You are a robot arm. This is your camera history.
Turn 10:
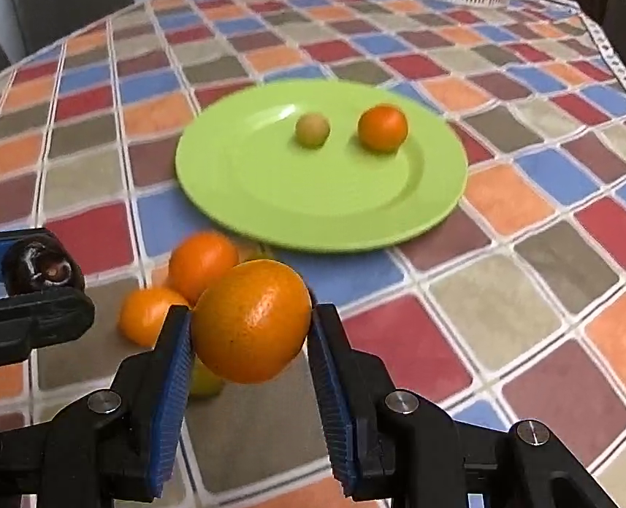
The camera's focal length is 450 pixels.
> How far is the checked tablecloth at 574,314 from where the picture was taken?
~24.8 cm.
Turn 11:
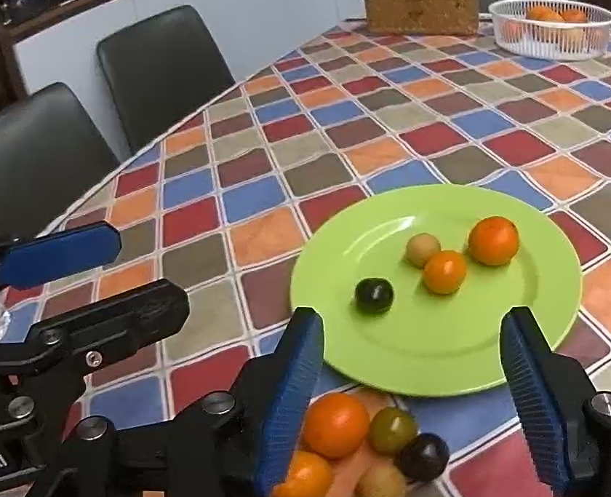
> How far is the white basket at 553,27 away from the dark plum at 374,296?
~65.7 cm.
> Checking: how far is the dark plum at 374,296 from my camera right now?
~31.3 cm.
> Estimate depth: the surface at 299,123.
~62.0 cm.
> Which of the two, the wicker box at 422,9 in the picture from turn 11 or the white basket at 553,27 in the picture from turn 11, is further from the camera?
The wicker box.
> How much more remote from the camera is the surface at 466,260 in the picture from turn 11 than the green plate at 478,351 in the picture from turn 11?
~7.2 cm.
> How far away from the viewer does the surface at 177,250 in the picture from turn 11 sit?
~44.6 cm.
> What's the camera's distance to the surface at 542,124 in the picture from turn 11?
~49.1 cm.
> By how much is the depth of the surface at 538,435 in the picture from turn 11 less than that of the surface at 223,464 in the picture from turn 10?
10.9 cm.
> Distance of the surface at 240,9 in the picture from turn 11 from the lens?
~141.5 cm.
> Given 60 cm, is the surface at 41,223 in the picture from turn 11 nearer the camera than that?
No.
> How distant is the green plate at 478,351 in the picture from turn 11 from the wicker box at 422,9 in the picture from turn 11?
~82.9 cm.
